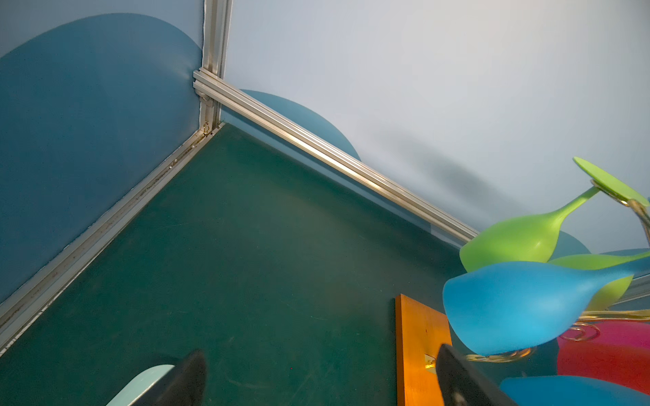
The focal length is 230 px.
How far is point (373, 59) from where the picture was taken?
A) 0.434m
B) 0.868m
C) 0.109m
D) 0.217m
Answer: A
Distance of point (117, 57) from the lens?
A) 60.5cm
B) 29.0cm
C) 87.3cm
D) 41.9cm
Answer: B
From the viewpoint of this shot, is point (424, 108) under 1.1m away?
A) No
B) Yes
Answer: B
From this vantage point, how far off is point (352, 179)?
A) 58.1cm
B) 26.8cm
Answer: A
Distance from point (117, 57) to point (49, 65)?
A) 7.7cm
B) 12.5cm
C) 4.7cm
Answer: A
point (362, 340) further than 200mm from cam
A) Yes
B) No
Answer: A
